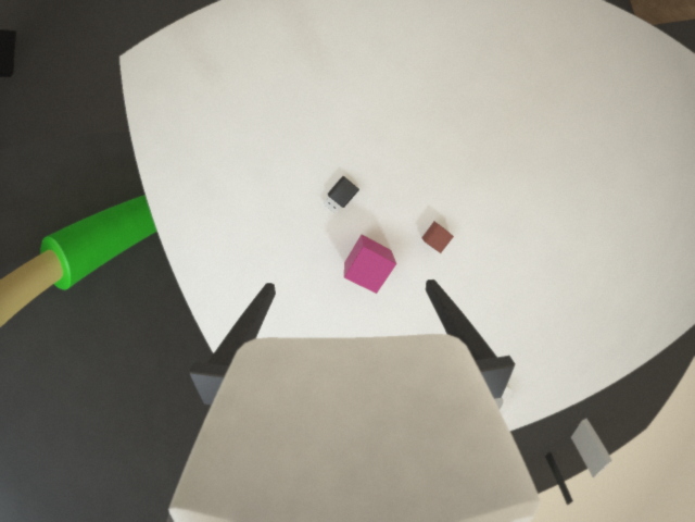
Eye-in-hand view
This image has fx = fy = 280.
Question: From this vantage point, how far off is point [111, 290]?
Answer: 42.6cm

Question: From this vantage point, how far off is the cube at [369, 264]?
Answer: 24.7cm

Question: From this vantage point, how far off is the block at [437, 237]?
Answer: 25.7cm

